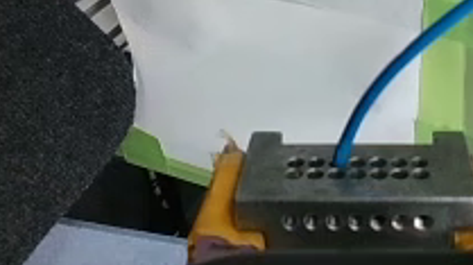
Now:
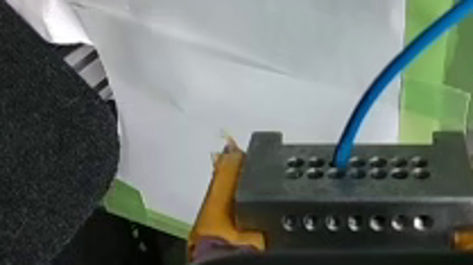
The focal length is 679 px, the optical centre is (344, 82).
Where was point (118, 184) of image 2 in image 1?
[136, 132]
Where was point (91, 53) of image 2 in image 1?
out of view
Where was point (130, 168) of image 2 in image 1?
[146, 115]
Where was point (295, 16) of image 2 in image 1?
out of view
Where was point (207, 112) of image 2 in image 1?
[222, 52]
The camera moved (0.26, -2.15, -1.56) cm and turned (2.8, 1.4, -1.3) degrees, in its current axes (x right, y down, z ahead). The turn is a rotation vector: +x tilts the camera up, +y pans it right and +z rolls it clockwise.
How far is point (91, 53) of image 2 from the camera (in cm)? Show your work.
In image 1: out of view, so can't triangulate
Depth by eye: about 54.8 cm
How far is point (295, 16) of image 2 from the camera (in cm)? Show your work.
In image 1: out of view, so can't triangulate
Depth by eye: about 38.8 cm
